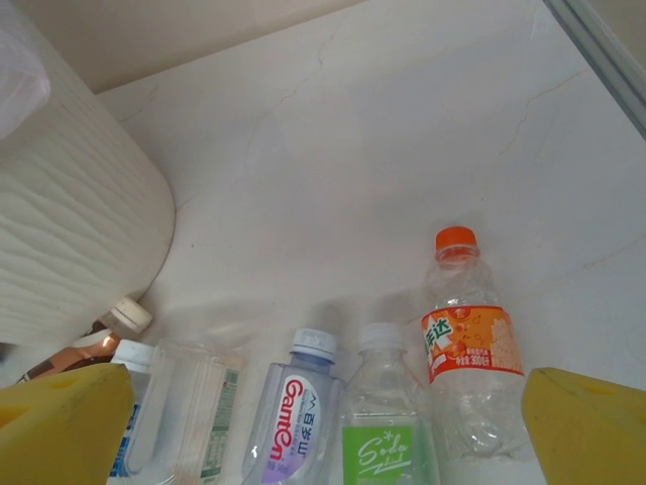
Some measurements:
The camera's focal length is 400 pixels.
Q1. With x growing to the right, is centre_x minus the orange-label bottle seen at (467, 337)'s x less than zero?
A1. yes

Q2. Trimming one side off the image so that the orange-label bottle seen at (467, 337) stays in, which side goes, the right or left?
A2. left

Q3. In top-left-origin pixel coordinates, is the y of the orange-label bottle seen at (467, 337) minus the y of the orange cap seen at (451, 236) negative or positive?
A3. positive

Q4. If a banner gradually covered the image from the bottom up, which of the orange cap seen at (451, 236) or the white screw cap seen at (313, 343) would be hidden first?
A4. the white screw cap

Q5. Sliding the white screw cap seen at (313, 343) straight sideways in the image until it meets the orange cap seen at (451, 236), which direction would it travel: left or right?
A5. right

Q6. Suppose the planner flips the frame vertically. Which side, left or right, holds the orange cap seen at (451, 236)?
A6. right

